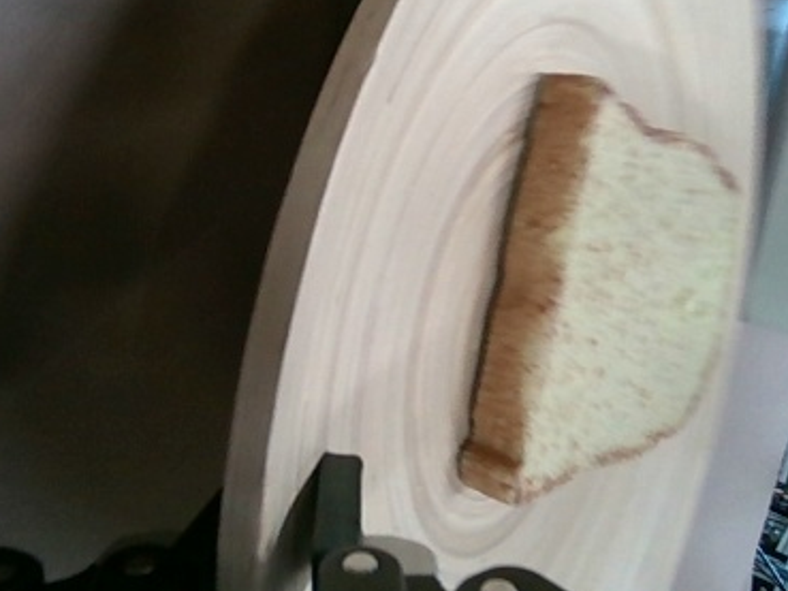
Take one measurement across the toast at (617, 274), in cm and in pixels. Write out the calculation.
True size ≈ 10.9 cm
Endpoints: (577, 473), (647, 126)
Size in pixels = √((647 − 577)² + (473 − 126)²) = 354 px
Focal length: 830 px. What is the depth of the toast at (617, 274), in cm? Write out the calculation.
Distance from the camera = focal length × true size / size in pixels = 830 × 10.9 / 354 = 25.6 cm
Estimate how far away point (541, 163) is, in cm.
22.5
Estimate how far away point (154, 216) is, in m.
0.15
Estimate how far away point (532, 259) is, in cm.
22.7
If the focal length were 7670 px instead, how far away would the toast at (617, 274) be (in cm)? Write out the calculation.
Distance from the camera = focal length × true size / size in pixels = 7670 × 10.9 / 354 = 236.2 cm
